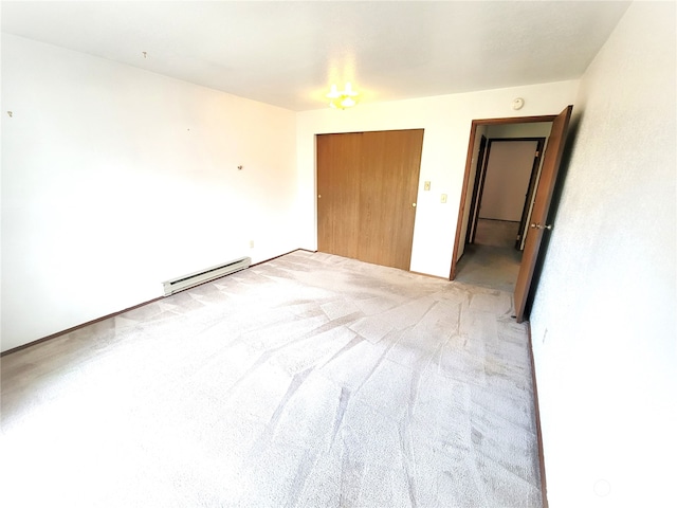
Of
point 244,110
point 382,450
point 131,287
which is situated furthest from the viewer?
point 244,110

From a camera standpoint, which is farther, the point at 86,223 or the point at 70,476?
the point at 86,223

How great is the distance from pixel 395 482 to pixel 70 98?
10.8ft

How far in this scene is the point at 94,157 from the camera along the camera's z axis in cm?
221

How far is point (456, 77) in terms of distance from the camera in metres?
2.45

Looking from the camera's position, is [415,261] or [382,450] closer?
[382,450]

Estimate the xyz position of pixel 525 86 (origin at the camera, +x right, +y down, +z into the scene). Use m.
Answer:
(1.84, -1.65, 2.63)

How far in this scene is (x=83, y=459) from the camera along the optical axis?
4.24 ft

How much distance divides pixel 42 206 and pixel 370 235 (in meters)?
3.38

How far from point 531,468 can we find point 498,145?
20.8 ft

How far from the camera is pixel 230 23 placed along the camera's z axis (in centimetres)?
161

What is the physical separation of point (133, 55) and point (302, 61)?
1.31 m

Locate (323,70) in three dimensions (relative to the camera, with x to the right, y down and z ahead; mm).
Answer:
(-134, -1598, 2326)

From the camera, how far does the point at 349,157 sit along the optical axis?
153 inches

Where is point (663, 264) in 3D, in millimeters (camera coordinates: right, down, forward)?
(839, 26, 689)

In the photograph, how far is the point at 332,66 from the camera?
7.27ft

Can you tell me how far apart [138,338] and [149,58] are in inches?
89.1

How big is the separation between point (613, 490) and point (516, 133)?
5.57 m

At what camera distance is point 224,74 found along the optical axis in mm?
2486

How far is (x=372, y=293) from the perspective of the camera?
121 inches

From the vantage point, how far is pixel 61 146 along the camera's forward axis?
2.04 m

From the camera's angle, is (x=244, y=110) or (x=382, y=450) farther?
(x=244, y=110)

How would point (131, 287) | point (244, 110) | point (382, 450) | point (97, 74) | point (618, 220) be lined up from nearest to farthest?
point (618, 220), point (382, 450), point (97, 74), point (131, 287), point (244, 110)
